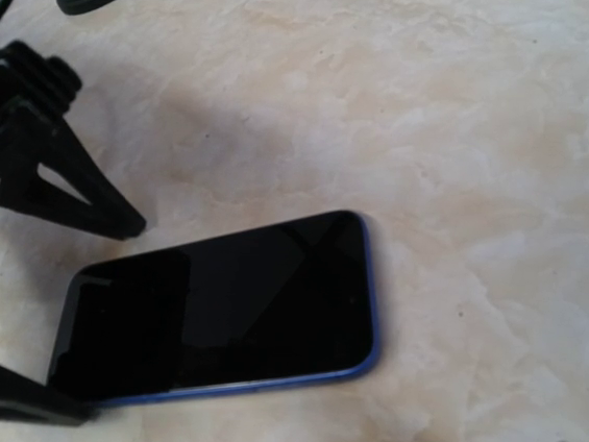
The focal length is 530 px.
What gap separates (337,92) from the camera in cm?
27.6

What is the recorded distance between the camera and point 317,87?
0.931 ft

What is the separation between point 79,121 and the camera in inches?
13.54

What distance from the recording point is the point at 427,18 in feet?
0.95

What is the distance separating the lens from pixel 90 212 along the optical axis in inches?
9.95

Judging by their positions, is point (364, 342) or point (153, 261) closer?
point (364, 342)

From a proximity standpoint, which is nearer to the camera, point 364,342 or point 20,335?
point 364,342

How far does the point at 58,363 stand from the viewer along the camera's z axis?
0.727ft

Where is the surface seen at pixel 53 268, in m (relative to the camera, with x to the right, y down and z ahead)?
(-0.128, 0.025, 0.268)

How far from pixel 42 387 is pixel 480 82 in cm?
23.4

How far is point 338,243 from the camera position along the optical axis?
208 mm

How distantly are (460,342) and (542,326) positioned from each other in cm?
2.9

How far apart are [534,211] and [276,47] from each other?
0.624 feet

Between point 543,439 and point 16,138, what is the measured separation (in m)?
0.18

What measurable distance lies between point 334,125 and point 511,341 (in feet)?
0.45

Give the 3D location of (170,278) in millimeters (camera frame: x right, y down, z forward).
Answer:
(-54, 25, 228)

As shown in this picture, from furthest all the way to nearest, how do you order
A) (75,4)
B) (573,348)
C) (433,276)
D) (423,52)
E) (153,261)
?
1. (75,4)
2. (423,52)
3. (153,261)
4. (433,276)
5. (573,348)

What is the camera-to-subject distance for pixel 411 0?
1.003 feet

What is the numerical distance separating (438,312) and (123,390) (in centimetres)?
12.6

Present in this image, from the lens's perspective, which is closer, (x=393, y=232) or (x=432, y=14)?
(x=393, y=232)

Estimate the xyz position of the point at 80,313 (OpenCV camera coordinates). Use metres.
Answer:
(-0.098, 0.043, 0.234)

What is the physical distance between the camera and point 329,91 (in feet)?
0.91

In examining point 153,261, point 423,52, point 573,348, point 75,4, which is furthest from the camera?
point 75,4
